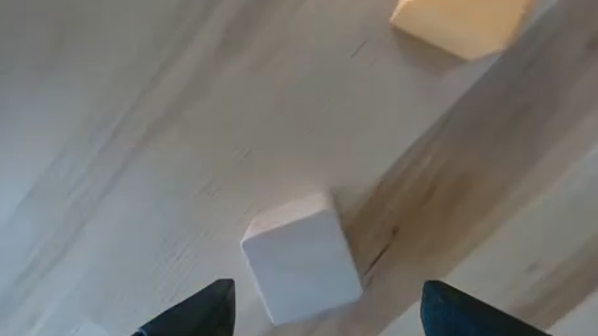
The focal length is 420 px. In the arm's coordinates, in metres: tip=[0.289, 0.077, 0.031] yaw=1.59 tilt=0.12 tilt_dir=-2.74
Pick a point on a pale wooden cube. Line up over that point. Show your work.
Pale wooden cube: pixel (301, 261)
Where the gripper would land: (334, 283)
Offset right in the picture: about -0.010 m
Offset up in the picture: about 0.006 m
Picture right, in the arm's axes = (cos(yaw), sin(yaw)) = (cos(1.59), sin(1.59)) = (-0.019, 1.000)
Picture up, in the arm's axes = (-sin(yaw), cos(yaw)) = (-1.000, -0.019)
Move = offset right * picture right + offset up * picture up = -0.010 * (-0.019, 1.000) + 0.006 * (-1.000, -0.019) = (-0.006, -0.010) m
New position = tip + move = (0.289, 0.077) + (-0.006, -0.010) = (0.283, 0.067) m
Length of the move = sqrt((-0.006)^2 + (-0.010)^2) = 0.012 m
Lined up before the move (within 0.02 m)? 0.012 < 0.02, so yes
